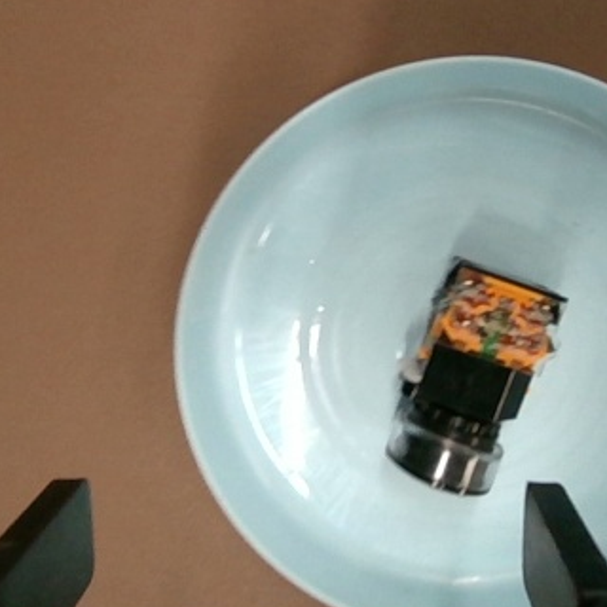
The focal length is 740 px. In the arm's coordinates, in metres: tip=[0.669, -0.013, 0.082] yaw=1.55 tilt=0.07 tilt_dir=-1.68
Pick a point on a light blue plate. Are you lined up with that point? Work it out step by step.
Light blue plate: pixel (524, 169)
Spot straight below the gripper: (341, 411)
Gap right in the picture ≈ 0.060 m
Gap up in the picture ≈ 0.079 m
Picture right, in the arm's axes = (cos(yaw), sin(yaw)) = (cos(1.55), sin(1.55)) = (0.021, 1.000)
Picture up, in the arm's axes = (-sin(yaw), cos(yaw)) = (-1.000, 0.021)
Move = gap right · picture right + gap up · picture up = 0.060 · (0.021, 1.000) + 0.079 · (-1.000, 0.021) = (-0.078, 0.062) m
Goal = tip + move = (0.669, -0.013) + (-0.078, 0.062) = (0.591, 0.049) m
Distance to move = √((-0.078)² + 0.062²) = 0.100 m
Lined up (within 0.02 m)? 0.100 ≥ 0.02, so no
